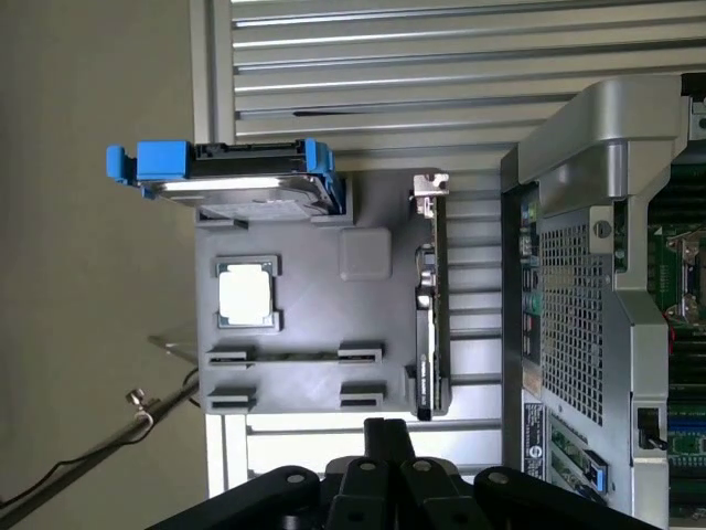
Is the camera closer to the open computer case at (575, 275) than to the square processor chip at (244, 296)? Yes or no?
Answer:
yes
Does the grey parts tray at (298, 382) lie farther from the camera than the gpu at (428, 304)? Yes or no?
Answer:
yes
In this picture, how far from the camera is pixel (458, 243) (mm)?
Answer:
375 millimetres
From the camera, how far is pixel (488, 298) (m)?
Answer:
0.374 metres
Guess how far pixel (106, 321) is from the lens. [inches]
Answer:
51.2 inches
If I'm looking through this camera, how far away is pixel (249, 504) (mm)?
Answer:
90 millimetres
